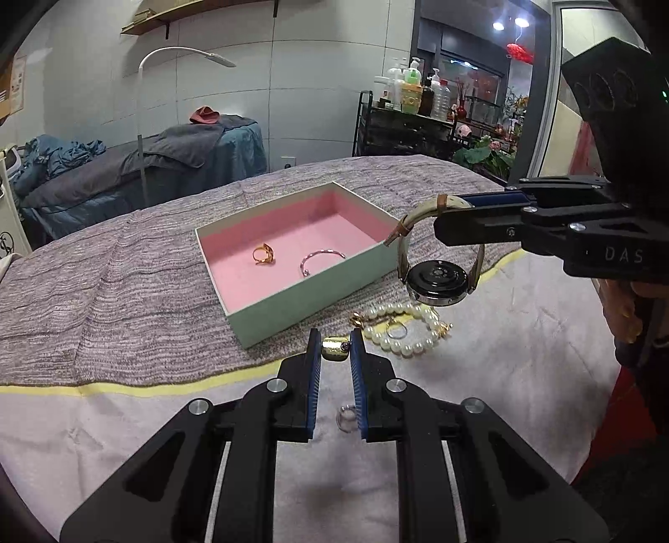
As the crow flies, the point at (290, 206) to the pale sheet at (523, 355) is 319 millimeters.
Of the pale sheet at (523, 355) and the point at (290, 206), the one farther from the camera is the point at (290, 206).
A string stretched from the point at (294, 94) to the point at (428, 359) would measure 1414 millimeters.
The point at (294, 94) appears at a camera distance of 1138 millimeters.
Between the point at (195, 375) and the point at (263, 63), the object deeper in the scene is the point at (263, 63).
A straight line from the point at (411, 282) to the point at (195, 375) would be 186 millimeters long.
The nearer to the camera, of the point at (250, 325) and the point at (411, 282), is the point at (411, 282).
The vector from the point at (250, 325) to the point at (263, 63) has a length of 1436 millimeters.
